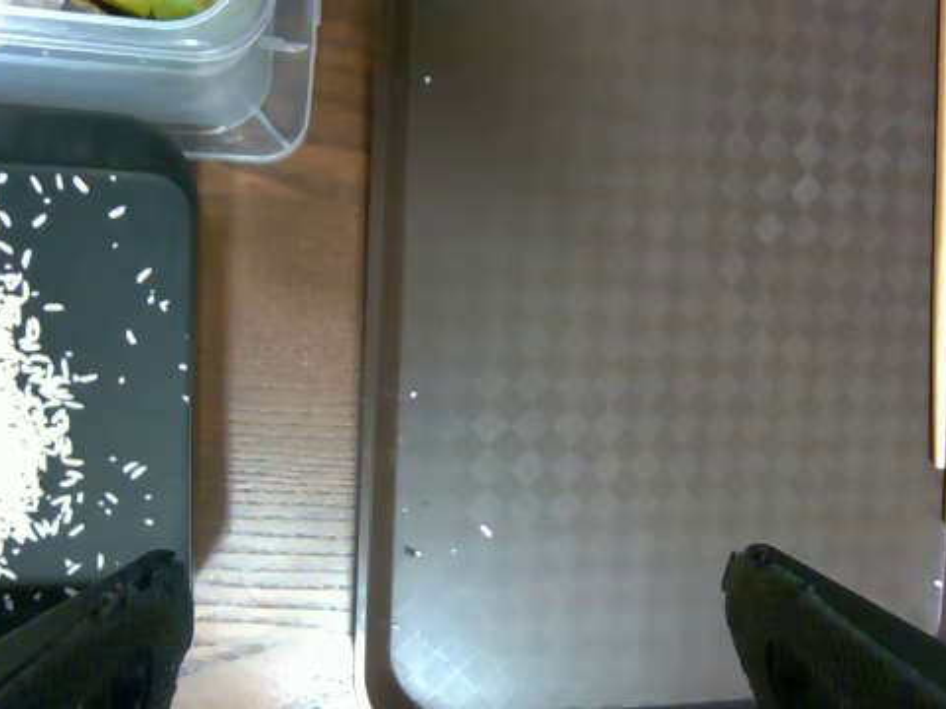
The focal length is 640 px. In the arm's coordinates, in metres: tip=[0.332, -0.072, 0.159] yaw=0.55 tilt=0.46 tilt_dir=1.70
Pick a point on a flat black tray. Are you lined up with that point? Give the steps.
Flat black tray: at (154, 396)
Where the gripper would land: (369, 424)
Error right in the image ≈ -0.081 m
Error up in the image ≈ 0.011 m
Image right, in the arm's axes = (cos(yaw), sin(yaw)) = (cos(0.55), sin(0.55)) = (0.853, 0.523)
Image up, in the arm's axes = (-sin(yaw), cos(yaw)) = (-0.523, 0.853)
Move = error right × image right + error up × image up = -0.081 × (0.853, 0.523) + 0.011 × (-0.523, 0.853) = (-0.075, -0.033) m
Goal = tip + move = (0.332, -0.072) + (-0.075, -0.033) = (0.257, -0.105) m
Distance to move = √((-0.075)² + (-0.033)²) = 0.082 m
Lined up (within 0.02 m)? 0.082 ≥ 0.02, so no
